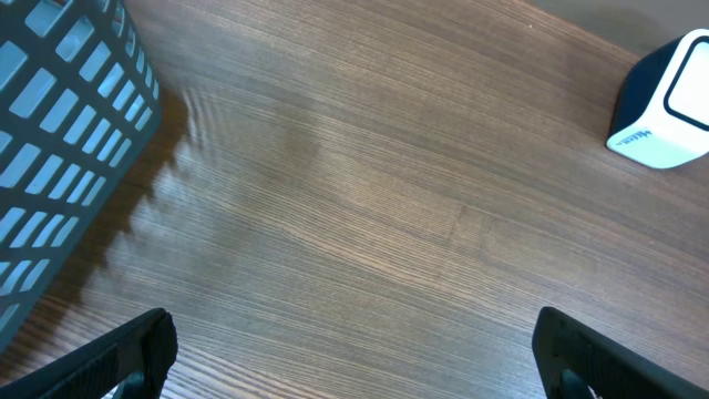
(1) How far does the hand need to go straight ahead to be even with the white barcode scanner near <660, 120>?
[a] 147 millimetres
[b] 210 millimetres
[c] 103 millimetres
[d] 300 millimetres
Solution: d
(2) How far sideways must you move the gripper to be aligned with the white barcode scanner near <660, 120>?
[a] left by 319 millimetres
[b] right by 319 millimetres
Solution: b
